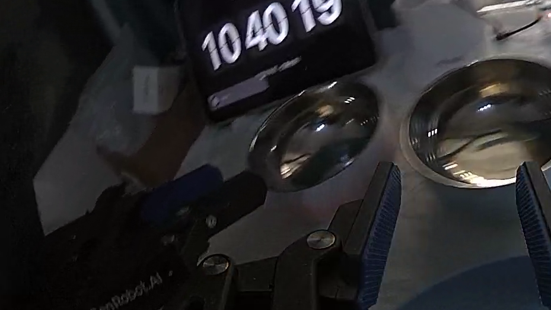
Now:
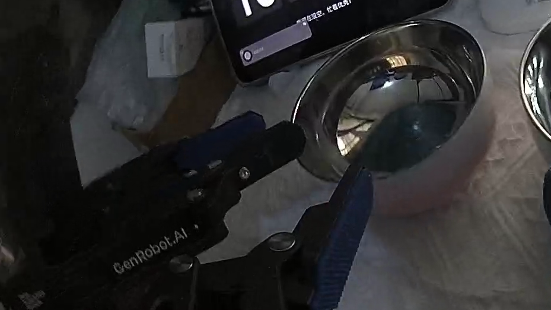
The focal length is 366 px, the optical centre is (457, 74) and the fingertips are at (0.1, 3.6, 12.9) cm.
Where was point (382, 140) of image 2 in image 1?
[317, 167]
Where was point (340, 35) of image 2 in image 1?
[290, 89]
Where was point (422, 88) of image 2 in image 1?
[346, 129]
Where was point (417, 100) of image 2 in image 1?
[342, 138]
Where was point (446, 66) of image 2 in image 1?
[363, 114]
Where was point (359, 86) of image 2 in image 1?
[299, 129]
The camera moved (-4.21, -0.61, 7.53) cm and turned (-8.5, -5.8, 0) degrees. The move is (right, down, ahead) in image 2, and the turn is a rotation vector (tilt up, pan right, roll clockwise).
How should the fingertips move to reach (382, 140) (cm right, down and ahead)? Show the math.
Same point in image 1: (317, 167)
Lens distortion: too large to triangulate
Depth by eye: about 21.0 cm
Right of the camera = (x - centre x) * depth / focal length = (382 - 457) * 21.0 / 366 = -4.3 cm
Down from the camera = (y - centre y) * depth / focal length = (140 - 74) * 21.0 / 366 = 3.8 cm
From the fingertips = (right, down, depth) - fingertips = (-4.3, 3.8, 21.0) - (0.1, 3.6, 12.9) = (-4.4, 0.2, 8.1) cm
Between the fingers? no
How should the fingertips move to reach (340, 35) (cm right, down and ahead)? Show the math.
Same point in image 1: (290, 89)
Lens distortion: too large to triangulate
Depth by eye: about 33.8 cm
Right of the camera: about -11.2 cm
Down from the camera: about -3.7 cm
From the fingertips = (right, down, depth) - fingertips = (-11.2, -3.7, 33.8) - (0.1, 3.6, 12.9) = (-11.3, -7.3, 20.9) cm
Between the fingers? no
